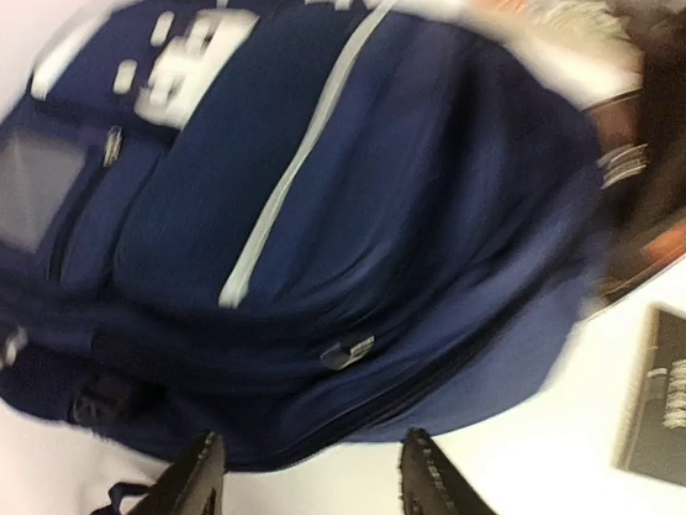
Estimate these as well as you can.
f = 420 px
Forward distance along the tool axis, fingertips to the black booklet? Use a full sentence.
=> The fingertips would draw even with the black booklet after a forward move of 54 mm.
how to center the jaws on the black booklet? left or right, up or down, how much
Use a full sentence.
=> The end effector points straight at the black booklet after shifting 206 mm right and 81 mm down.
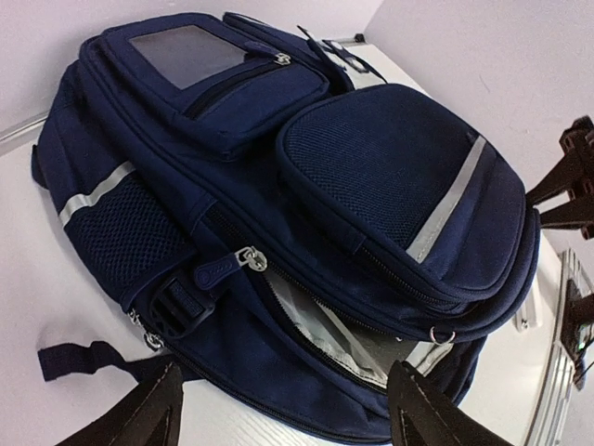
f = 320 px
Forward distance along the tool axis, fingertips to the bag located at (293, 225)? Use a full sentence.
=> The fingertips would draw even with the bag located at (293, 225) after a forward move of 79 mm.
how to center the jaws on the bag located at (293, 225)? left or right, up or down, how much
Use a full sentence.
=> The end effector points straight at the bag located at (293, 225) after shifting 2 mm right and 15 mm up.
